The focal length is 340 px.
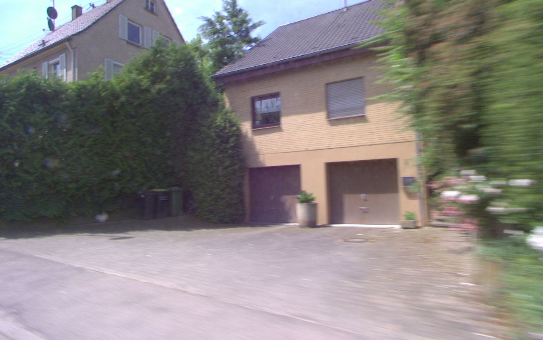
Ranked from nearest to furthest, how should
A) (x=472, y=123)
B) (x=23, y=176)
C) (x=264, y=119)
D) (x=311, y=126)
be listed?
1. (x=472, y=123)
2. (x=23, y=176)
3. (x=311, y=126)
4. (x=264, y=119)

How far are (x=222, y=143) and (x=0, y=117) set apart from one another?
6.61m

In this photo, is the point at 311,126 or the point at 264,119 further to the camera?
the point at 264,119

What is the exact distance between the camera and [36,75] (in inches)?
357

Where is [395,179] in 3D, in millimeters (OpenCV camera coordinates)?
(4094, 296, 11107)

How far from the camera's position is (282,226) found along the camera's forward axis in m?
12.2

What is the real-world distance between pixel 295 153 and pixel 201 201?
155 inches

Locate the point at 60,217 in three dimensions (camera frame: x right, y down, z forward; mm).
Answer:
(-6324, 1369, 10102)

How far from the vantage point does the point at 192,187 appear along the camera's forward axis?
13410mm

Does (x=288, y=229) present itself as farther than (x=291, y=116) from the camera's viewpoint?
No

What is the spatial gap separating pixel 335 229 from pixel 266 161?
392 centimetres

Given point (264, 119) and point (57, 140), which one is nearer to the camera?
point (57, 140)

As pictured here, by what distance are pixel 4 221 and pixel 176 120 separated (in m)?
6.10

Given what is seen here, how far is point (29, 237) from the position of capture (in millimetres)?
7536

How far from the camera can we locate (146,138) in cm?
1199

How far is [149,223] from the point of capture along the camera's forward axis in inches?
428

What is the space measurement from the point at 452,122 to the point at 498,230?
156 centimetres

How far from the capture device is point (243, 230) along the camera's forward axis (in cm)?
1081

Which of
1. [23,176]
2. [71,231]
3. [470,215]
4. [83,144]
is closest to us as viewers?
[470,215]

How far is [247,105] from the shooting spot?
534 inches

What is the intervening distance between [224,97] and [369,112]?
6573mm

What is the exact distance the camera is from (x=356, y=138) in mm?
11409

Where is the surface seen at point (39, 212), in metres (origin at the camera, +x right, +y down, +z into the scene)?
(-6.59, 1.15, 9.58)
